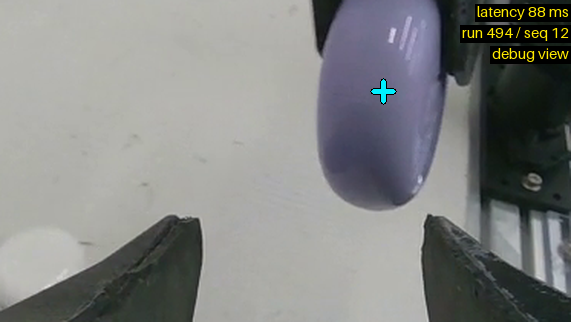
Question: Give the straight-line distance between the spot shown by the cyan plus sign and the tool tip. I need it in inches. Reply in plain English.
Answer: Around 2.2 in to the spot shown by the cyan plus sign.

